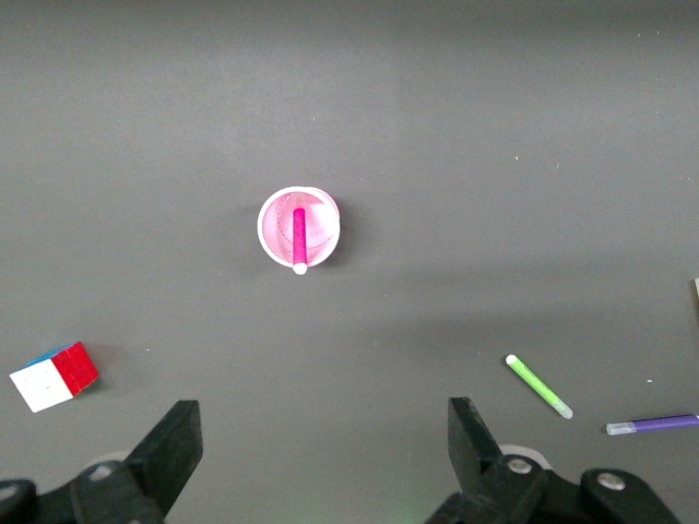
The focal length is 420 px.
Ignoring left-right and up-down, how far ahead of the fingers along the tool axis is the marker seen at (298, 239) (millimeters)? That'd be 308 millimeters.
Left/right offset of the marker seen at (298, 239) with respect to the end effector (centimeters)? Should be 5.0 centimeters left.
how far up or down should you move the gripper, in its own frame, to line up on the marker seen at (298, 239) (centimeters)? It's 6.5 centimeters up.
